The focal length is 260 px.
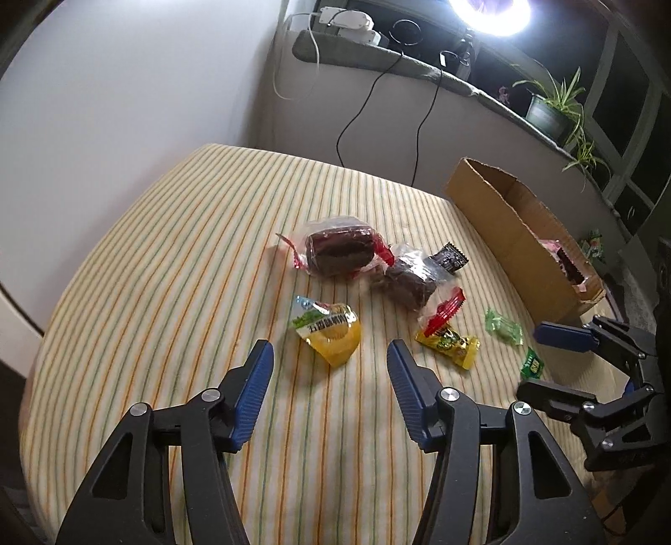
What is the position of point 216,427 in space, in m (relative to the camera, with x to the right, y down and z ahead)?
(-0.035, 0.046, 0.064)

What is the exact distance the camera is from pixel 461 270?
232 millimetres

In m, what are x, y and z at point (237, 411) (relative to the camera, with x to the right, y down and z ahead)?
(-0.029, 0.042, 0.070)

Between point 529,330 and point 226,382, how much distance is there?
273mm

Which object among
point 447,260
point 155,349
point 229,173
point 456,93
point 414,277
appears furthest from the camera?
point 456,93

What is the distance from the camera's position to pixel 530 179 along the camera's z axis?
0.54 m

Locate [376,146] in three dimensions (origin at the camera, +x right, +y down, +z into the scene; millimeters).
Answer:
(110, -317, 557)

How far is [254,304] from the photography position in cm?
15.6

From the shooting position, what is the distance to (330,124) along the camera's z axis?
52.4 centimetres

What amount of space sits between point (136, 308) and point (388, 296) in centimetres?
17.8

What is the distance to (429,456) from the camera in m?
0.11

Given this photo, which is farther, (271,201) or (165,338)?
(271,201)

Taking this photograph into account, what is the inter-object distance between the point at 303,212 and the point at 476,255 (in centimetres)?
19.5

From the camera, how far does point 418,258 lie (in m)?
0.18

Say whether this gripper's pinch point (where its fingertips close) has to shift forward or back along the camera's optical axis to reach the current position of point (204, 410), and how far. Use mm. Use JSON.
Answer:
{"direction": "back", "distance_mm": 64}

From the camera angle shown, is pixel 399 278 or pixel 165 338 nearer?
pixel 165 338

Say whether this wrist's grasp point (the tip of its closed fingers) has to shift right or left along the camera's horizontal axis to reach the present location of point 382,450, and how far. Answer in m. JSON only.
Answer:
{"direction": "right", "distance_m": 0.028}

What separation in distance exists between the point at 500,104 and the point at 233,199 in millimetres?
651

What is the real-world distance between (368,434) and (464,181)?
323mm

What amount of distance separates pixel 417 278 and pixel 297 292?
8.1 cm

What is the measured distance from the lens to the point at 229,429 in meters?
0.07

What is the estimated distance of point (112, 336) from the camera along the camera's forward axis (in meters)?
0.11

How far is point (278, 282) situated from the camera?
172mm

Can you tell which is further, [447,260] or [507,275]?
[507,275]

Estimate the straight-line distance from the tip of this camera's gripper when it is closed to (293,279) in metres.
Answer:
0.06

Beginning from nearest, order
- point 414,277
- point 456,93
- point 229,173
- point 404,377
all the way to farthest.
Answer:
point 404,377
point 414,277
point 229,173
point 456,93

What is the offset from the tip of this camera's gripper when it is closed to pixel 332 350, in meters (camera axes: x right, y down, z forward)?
(0.001, 0.004, 0.004)
